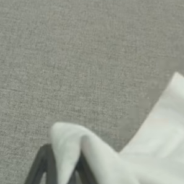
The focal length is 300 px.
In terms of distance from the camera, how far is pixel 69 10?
0.275 metres

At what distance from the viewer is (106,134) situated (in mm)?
180

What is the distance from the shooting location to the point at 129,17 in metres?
0.283

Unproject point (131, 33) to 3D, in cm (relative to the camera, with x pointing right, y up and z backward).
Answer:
(3.1, 4.7, -26.3)

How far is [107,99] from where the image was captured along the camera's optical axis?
20.0 centimetres

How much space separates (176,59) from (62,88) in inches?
3.78

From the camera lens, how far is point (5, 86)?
7.56 inches

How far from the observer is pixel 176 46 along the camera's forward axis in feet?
0.852

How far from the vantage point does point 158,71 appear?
9.07 inches

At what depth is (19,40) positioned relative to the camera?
0.231 m

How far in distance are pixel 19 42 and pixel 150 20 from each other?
12.2 cm

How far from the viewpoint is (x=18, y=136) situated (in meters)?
0.167

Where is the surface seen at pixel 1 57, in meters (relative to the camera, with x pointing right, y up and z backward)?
(-0.064, 0.025, -0.212)

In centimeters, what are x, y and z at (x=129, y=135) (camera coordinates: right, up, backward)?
(2.2, -2.6, -18.2)
